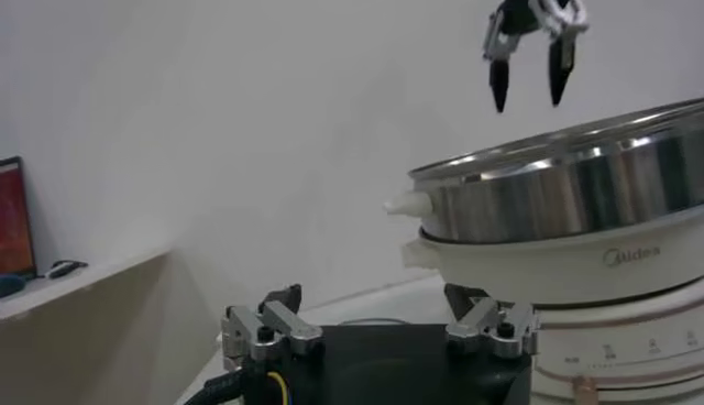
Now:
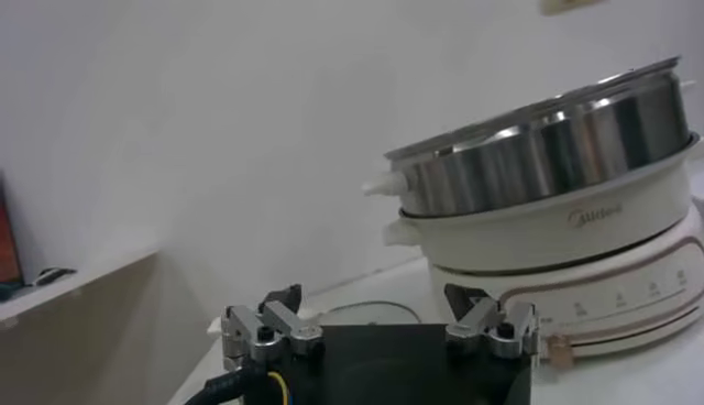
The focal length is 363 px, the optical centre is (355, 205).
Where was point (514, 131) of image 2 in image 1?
[547, 163]
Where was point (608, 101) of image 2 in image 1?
[649, 140]
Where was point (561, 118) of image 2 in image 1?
[597, 154]
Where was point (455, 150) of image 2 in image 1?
[483, 177]
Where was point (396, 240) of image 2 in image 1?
[416, 262]
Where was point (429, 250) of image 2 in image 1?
[449, 275]
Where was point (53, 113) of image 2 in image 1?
[78, 109]
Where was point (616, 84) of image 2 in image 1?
[659, 122]
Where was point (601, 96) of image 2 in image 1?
[641, 134]
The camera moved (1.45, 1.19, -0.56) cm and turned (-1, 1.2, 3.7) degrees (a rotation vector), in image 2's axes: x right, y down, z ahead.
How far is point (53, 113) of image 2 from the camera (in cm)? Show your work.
In image 1: (78, 109)
Lens distortion: small
Corrected for the turn = (78, 109) rotated by (1, -1.2, -3.7) degrees = (59, 119)
Parallax in x = 59 - 53 = 6 px, too small to triangulate
Depth by eye: about 70.9 cm
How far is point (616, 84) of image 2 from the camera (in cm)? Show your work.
In image 1: (659, 122)
Lens distortion: small
Corrected for the turn = (659, 122) rotated by (1, -1.2, -3.7) degrees = (642, 98)
Parallax in x = 642 - 616 = 26 px
Pixels from centre = 642 - 355 = 287 px
Depth = (focal length * move right - pixels from centre * move ahead) / parallax = (363 * 1.45 - 287 * (-0.56)) / 26 = (526.35 - (-160.72)) / 26 = 687.07 / 26 = 26.4 cm
